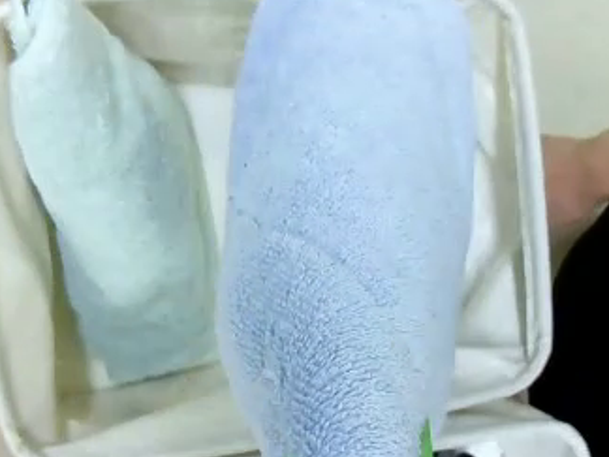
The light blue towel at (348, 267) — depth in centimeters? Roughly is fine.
around 15 centimetres

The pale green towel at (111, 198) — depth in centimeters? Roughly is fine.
around 29 centimetres

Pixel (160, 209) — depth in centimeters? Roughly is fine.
around 32 centimetres

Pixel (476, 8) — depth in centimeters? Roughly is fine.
around 34 centimetres

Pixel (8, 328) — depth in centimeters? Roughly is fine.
around 30 centimetres

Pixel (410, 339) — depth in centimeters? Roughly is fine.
around 14 centimetres

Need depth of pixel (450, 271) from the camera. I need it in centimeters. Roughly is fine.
around 16 centimetres

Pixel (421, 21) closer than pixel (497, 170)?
yes

